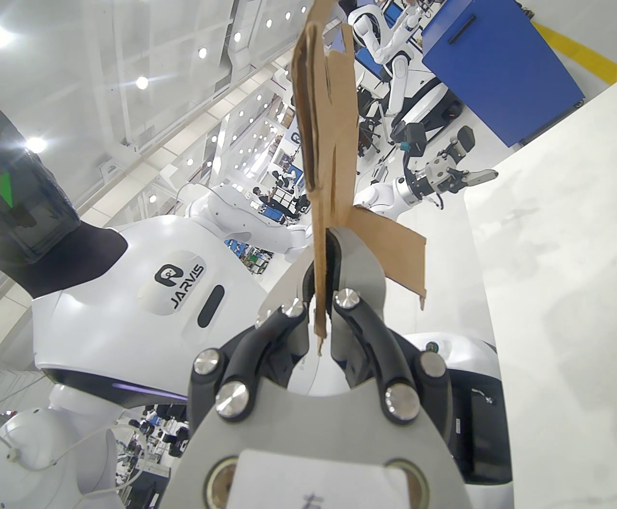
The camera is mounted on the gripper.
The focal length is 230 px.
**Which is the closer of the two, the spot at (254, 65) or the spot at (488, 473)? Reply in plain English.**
Comparing the spot at (254, 65) with the spot at (488, 473), the nearer to the camera is the spot at (488, 473).

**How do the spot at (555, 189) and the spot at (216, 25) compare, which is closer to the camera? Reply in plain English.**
The spot at (555, 189) and the spot at (216, 25) differ in depth, and the closer of them is the spot at (555, 189).

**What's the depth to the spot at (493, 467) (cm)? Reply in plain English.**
The spot at (493, 467) appears at a camera distance of 56.8 centimetres.

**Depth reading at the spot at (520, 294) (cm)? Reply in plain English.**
The camera is separated from the spot at (520, 294) by 40.9 centimetres.

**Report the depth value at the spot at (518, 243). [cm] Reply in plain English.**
The distance from the camera to the spot at (518, 243) comes out to 45.6 centimetres.

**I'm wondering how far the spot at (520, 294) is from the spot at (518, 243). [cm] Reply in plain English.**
The distance from the spot at (518, 243) to the spot at (520, 294) is 10.8 centimetres.

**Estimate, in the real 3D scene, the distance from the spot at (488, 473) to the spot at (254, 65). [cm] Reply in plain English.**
The 3D distance between the spot at (488, 473) and the spot at (254, 65) comes to 779.9 centimetres.

